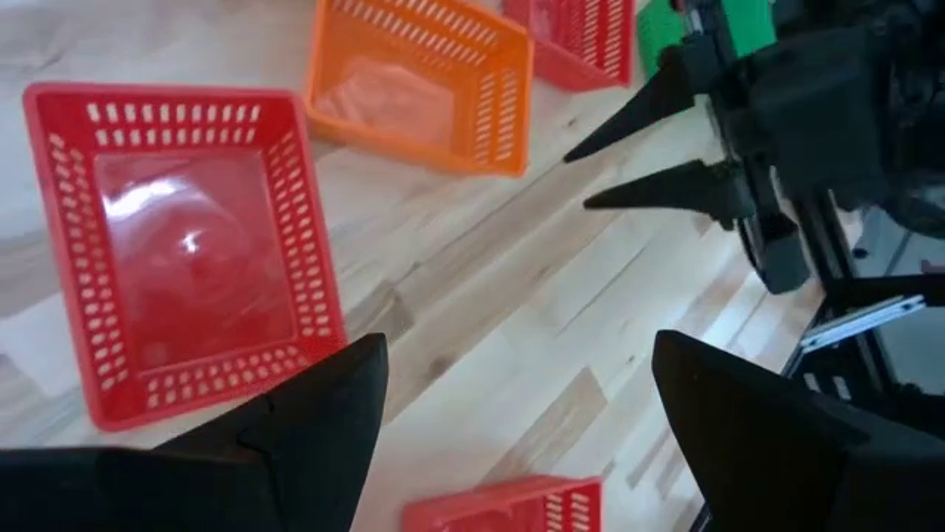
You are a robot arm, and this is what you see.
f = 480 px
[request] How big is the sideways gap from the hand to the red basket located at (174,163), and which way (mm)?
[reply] Left by 184 millimeters
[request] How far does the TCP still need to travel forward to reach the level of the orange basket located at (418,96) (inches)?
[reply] About 11.5 inches
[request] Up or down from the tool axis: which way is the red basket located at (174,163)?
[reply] Up
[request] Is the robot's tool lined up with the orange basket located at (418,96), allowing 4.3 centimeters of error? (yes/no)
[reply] No
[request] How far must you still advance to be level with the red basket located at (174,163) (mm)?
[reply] About 180 millimeters
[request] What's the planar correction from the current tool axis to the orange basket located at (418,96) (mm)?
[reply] Left by 56 millimeters / up by 56 millimeters
